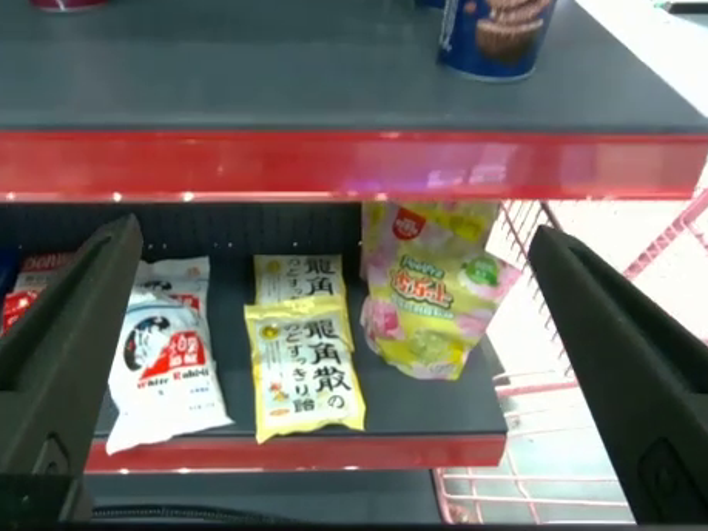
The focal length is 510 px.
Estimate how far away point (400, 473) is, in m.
0.927
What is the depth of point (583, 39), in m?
0.391
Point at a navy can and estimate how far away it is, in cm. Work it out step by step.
Position in the image: (498, 8)
Edges: (444, 16), (547, 31)
Apparent span = √((547 - 444)² + (31 - 16)²) = 104 px
Actual span ≈ 6.3 cm
Depth = focal length × actual span / apparent span = 510 × 6.3 / 104 = 30.9 cm
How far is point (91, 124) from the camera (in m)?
0.285
